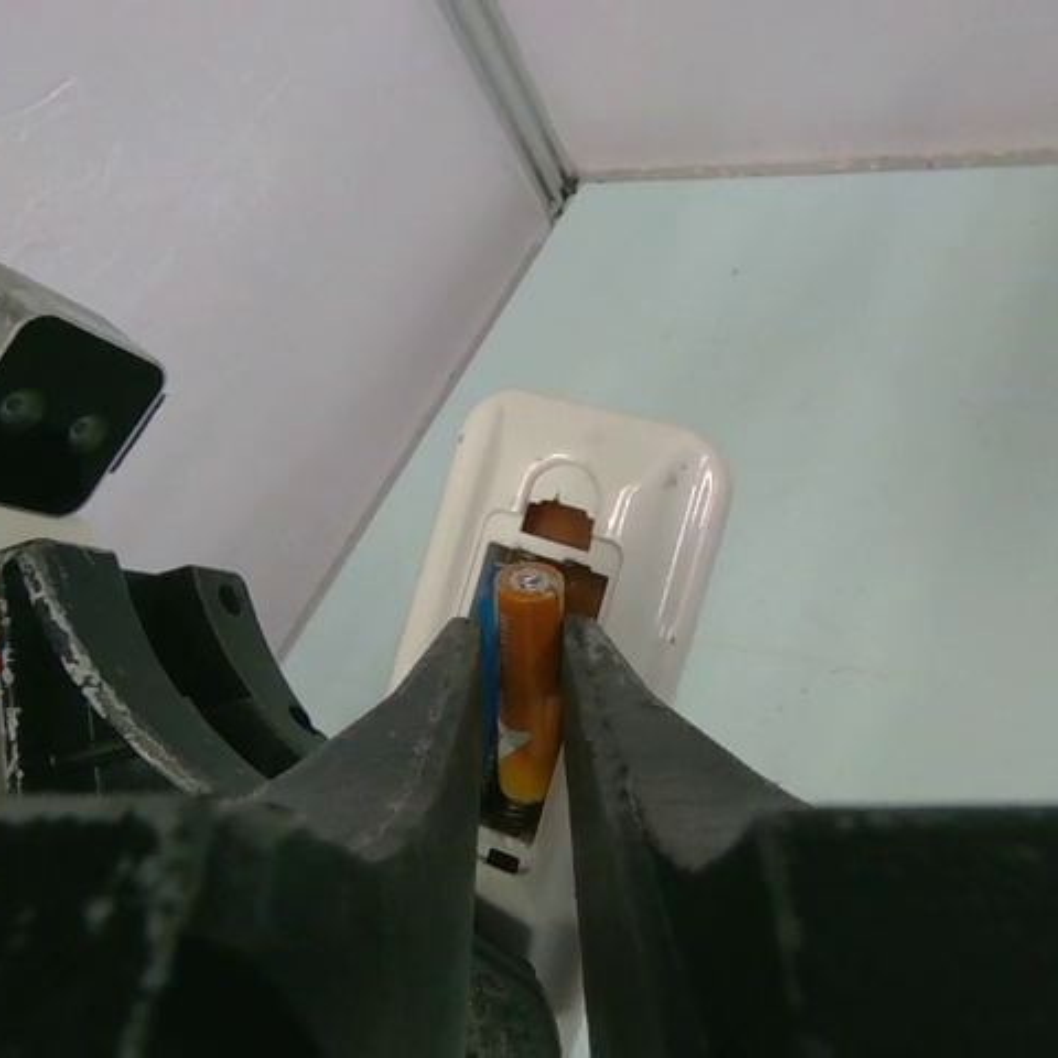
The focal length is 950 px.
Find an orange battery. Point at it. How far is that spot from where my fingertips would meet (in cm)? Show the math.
Where the fingertips would meet: at (522, 642), depth ≈ 14.9 cm
Orange battery: at (527, 585), depth ≈ 13.7 cm
Forward = object depth − fingertip depth = 13.7 − 14.9 = -1.2 cm
Right of the fingertips ≈ 0.1 cm
Down from the fingertips ≈ -1.0 cm
Straight-line distance = √(forward² + right² + down²) = √((-1.2)² + 0.1² + (-1.0)²) = 1.6 cm
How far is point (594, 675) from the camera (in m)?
0.115
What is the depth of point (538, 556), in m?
0.158
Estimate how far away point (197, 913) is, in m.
0.032
